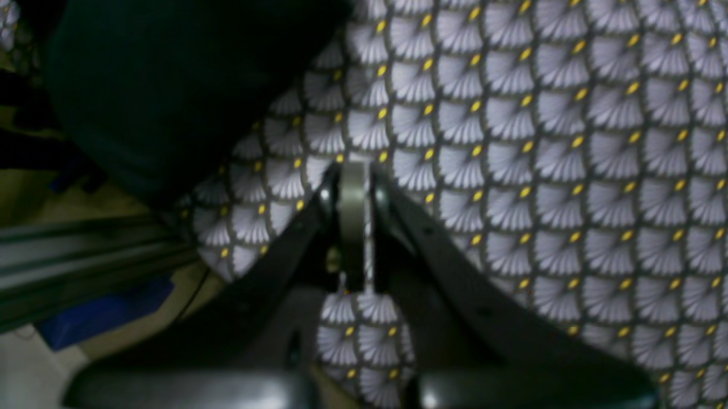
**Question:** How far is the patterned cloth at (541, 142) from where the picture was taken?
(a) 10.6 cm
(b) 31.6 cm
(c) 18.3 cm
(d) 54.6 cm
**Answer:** (c)

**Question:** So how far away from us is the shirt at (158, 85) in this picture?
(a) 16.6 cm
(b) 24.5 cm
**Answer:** (a)

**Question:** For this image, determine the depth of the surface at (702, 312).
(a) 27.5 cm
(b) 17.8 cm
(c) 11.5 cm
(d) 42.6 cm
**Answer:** (b)

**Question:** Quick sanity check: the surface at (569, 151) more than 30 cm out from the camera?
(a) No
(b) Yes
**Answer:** (a)

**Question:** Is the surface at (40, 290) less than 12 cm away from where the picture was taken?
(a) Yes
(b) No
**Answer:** (b)

